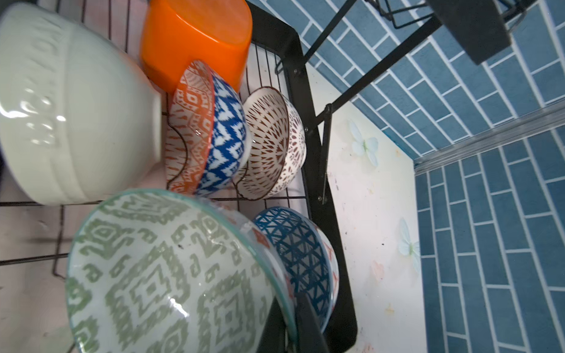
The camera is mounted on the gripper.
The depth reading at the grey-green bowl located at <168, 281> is 12 cm.
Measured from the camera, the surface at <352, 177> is 41 cm away.
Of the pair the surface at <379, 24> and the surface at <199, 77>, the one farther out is the surface at <379, 24>.
